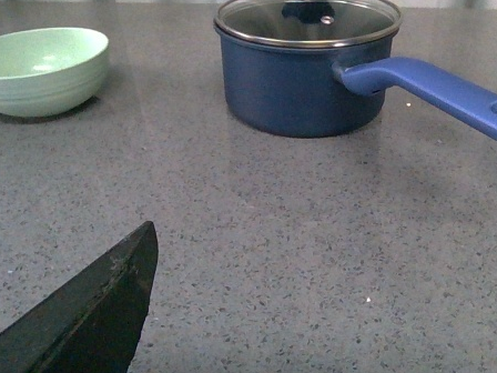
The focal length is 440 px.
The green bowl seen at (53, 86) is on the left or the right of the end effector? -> left
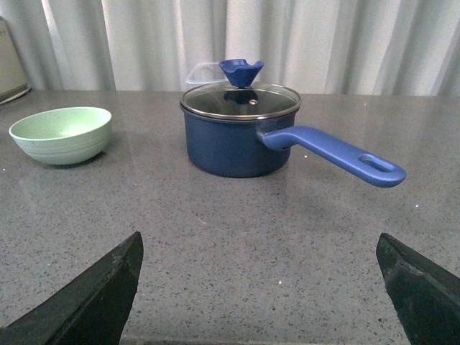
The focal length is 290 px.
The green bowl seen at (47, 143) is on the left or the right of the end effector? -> left
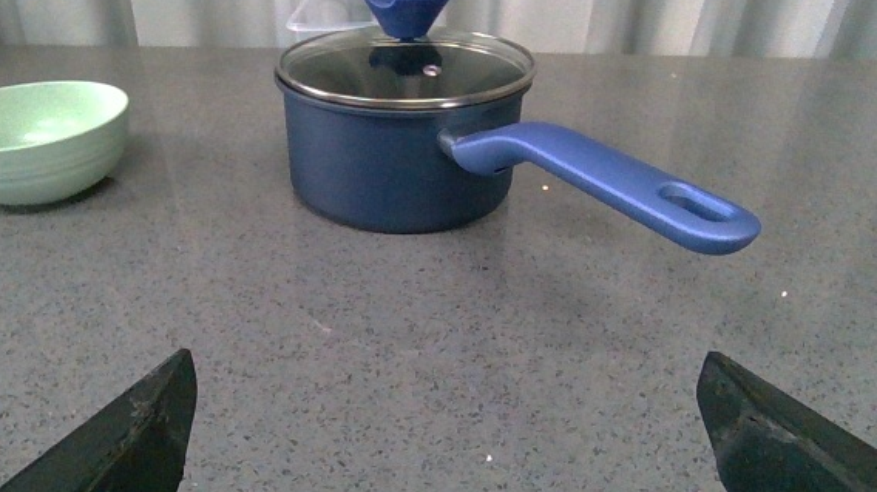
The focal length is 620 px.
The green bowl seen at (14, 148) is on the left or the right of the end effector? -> left
